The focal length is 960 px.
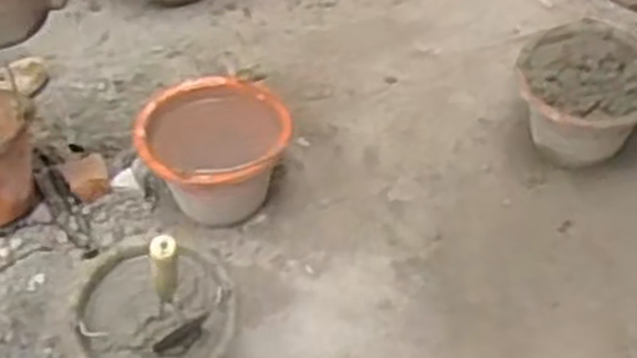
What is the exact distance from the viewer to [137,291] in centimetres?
135.8

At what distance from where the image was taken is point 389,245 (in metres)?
1.632

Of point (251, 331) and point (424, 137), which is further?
point (424, 137)

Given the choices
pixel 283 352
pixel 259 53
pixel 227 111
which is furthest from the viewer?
pixel 259 53

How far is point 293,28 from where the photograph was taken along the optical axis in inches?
81.96

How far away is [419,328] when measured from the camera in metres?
1.513

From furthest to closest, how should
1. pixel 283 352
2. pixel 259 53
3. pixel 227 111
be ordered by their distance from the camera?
pixel 259 53 > pixel 227 111 > pixel 283 352

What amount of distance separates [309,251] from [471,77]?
52.3 centimetres

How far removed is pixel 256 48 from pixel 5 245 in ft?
2.243

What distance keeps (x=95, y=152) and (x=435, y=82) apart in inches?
26.50

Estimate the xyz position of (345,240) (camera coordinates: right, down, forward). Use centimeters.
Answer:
(4.9, 10.9, 171.1)

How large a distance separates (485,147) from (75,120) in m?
0.787

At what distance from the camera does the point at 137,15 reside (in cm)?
206.1

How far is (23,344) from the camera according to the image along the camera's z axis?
1482mm

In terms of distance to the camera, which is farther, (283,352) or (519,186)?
(519,186)

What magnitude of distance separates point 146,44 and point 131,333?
2.855 ft

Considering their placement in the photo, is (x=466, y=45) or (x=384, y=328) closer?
(x=384, y=328)

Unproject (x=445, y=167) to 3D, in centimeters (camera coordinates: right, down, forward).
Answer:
(23.0, -2.0, 173.9)

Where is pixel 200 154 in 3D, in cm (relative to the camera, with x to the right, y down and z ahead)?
(-18.8, -4.0, 152.5)

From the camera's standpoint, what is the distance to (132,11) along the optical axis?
206.5 cm

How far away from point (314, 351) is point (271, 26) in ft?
2.777

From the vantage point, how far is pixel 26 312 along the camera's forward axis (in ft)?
5.029

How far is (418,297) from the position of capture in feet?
5.095
